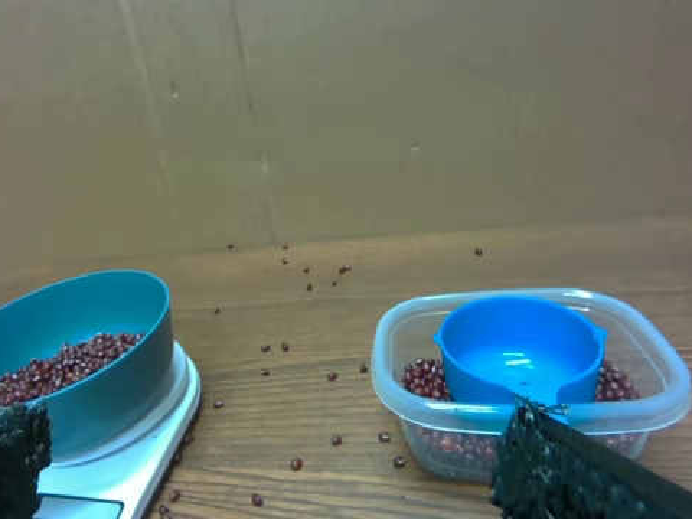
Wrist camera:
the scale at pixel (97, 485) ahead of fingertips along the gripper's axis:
0.140 m.
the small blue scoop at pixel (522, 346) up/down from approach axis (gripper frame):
Down by 0.112 m.
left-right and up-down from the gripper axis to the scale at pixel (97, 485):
Left by 0.119 m / down by 0.188 m.
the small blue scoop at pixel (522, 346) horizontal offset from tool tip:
Right by 0.161 m.
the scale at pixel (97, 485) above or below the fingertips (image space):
Below.
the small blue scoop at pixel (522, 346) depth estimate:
0.311 m.
